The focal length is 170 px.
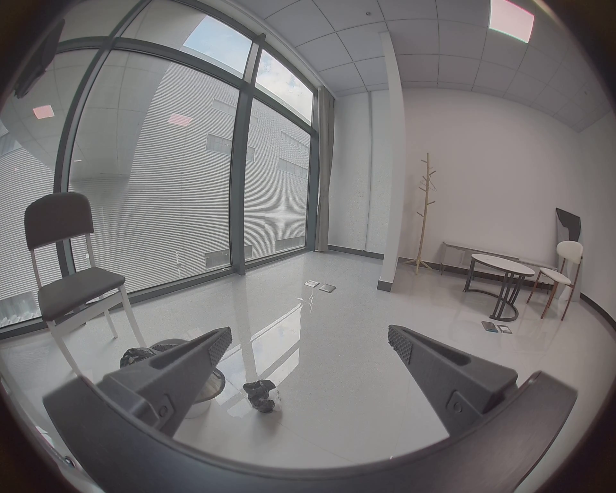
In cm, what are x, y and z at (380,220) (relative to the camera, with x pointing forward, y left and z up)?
(250.7, -116.7, 40.9)

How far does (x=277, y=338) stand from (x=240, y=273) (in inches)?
39.31

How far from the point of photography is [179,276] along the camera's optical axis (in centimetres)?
125.8

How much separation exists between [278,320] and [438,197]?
252.5cm

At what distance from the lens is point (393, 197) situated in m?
1.315

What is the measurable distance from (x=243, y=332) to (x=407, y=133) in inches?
121.48

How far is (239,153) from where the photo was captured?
1425mm

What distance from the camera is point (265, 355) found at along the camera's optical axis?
71.2 cm

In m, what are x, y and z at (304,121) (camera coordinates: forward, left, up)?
(2.221, 0.040, 1.942)

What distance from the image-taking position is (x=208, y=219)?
143.1 centimetres

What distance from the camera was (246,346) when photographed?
29.65 inches

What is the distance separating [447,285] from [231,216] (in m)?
2.496

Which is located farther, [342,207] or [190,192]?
[342,207]

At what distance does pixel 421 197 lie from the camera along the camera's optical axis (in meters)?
2.054

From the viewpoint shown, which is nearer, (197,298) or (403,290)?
(197,298)

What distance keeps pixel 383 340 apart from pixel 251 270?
58.57 inches

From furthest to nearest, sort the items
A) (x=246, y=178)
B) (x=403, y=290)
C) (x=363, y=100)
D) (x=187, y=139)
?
(x=363, y=100)
(x=246, y=178)
(x=403, y=290)
(x=187, y=139)

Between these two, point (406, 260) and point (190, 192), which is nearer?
point (190, 192)

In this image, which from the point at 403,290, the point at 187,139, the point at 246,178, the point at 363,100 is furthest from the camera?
the point at 363,100

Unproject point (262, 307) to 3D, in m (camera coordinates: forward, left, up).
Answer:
(1.131, 0.322, -0.434)

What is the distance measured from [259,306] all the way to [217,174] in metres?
1.279

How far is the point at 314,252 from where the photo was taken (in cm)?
277.6

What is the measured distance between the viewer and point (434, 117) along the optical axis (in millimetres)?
1696
